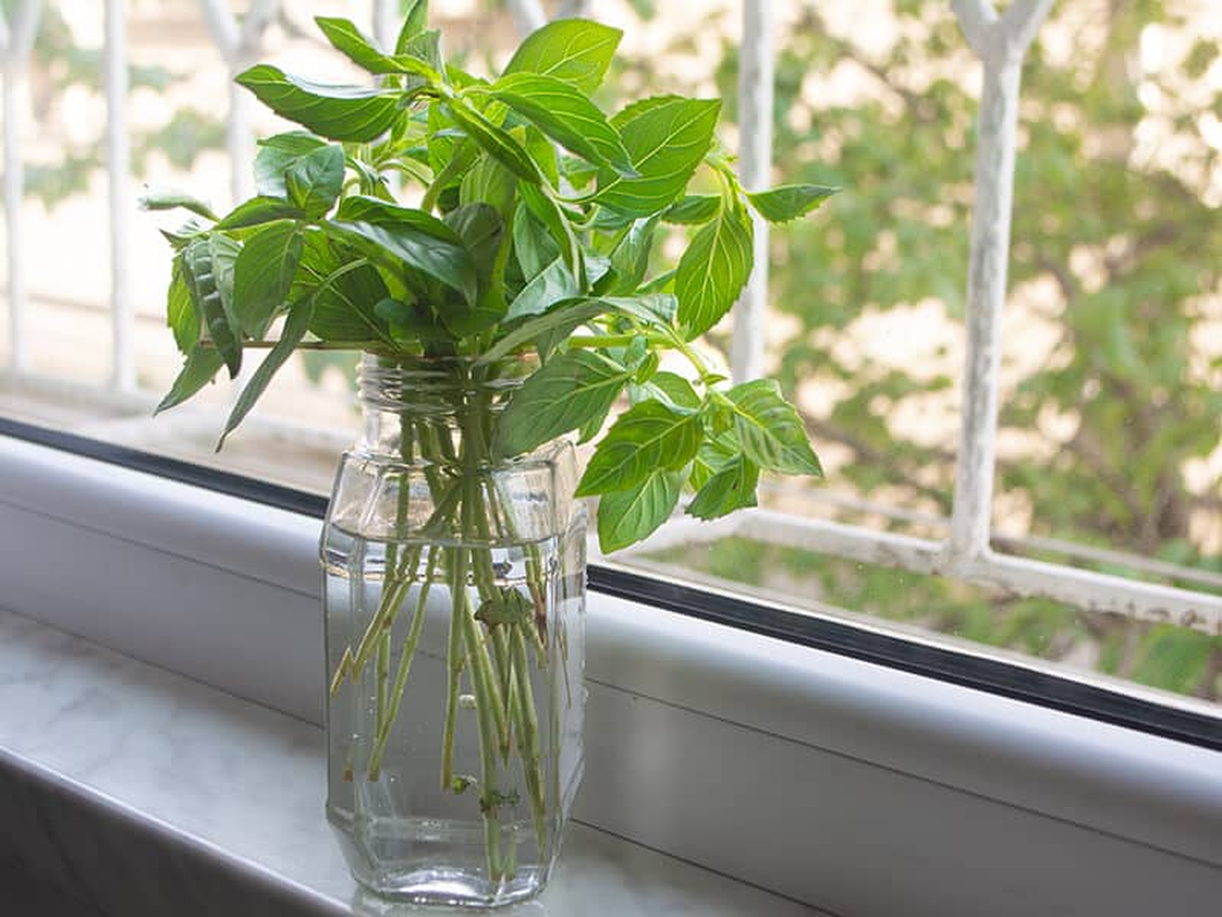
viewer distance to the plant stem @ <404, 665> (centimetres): 71
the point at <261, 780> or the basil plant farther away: point at <261, 780>
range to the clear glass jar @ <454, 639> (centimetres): 69
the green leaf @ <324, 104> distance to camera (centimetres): 60
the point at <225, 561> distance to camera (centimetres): 91
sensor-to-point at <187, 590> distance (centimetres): 93
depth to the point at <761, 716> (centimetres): 74
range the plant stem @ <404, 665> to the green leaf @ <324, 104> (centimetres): 20
